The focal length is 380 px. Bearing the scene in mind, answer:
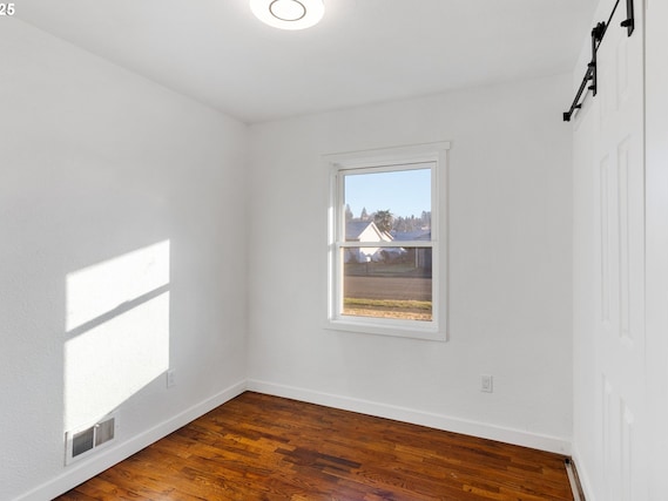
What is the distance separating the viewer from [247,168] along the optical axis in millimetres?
3493

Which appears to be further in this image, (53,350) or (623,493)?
(53,350)

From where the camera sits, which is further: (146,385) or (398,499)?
(146,385)

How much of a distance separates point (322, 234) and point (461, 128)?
1354 mm

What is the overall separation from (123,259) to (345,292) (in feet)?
5.63

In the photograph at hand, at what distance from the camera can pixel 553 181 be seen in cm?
244

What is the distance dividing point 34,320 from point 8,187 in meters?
0.68

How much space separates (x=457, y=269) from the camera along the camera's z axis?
8.95ft

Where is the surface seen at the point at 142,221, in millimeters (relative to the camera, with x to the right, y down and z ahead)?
(-1275, -196, 2522)

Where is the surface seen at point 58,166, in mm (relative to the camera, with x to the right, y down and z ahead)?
(-1489, -457, 2046)

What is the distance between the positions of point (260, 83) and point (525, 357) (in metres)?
2.61

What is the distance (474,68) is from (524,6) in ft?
1.97

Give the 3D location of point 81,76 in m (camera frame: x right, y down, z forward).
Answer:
(-1.44, -0.99, 2.16)

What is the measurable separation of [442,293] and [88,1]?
2.63 metres

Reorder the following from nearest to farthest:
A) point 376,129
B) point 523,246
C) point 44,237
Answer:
point 44,237 < point 523,246 < point 376,129

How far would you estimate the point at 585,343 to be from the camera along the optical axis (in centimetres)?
206

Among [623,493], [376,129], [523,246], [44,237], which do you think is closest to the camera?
[623,493]

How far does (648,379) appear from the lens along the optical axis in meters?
1.04

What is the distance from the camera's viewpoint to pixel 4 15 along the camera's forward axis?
1814mm

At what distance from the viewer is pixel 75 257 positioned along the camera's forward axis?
2.13 metres

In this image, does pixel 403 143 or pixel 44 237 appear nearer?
pixel 44 237

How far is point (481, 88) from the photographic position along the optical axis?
264 cm

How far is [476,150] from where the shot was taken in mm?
2659
